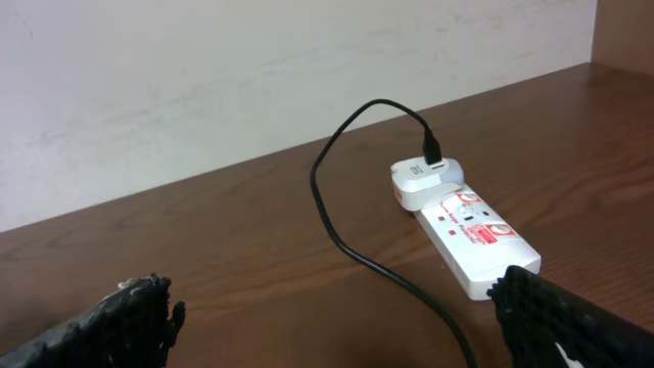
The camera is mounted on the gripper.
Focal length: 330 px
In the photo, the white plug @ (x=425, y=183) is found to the right of the gripper.
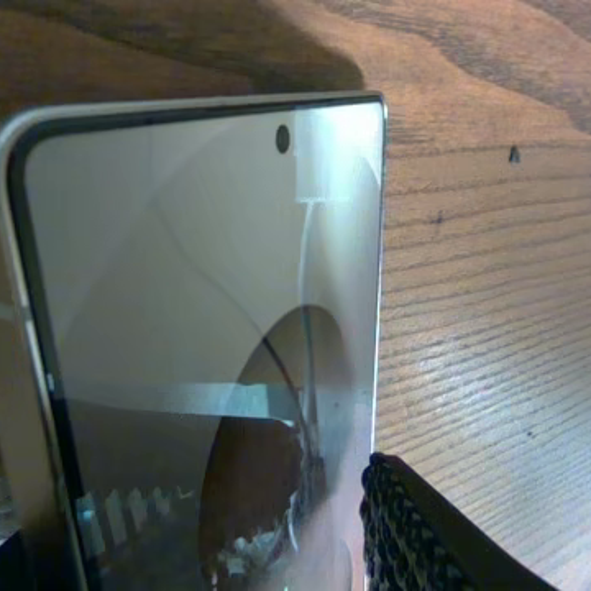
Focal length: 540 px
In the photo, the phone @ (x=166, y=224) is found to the left of the gripper.
